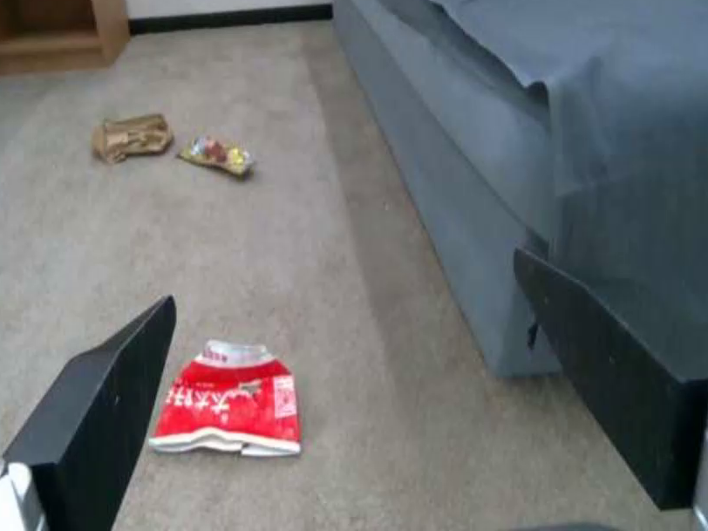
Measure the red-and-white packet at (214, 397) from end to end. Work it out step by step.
Actual size: about 15.0 cm
Edges: (168, 395), (296, 401)
Apparent size = sqrt((296 - 168)^2 + (401 - 395)^2) = 128 px
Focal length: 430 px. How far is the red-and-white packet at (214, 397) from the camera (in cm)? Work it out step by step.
Distance from the camera = focal length * actual size / apparent size = 430 * 15.0 / 128 = 50.4 cm
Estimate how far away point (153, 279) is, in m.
0.68
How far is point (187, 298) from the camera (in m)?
0.65
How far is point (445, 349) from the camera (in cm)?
56.8
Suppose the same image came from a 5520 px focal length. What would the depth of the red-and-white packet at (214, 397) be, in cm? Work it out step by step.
Distance from the camera = focal length * actual size / apparent size = 5520 * 15.0 / 128 = 646.9 cm
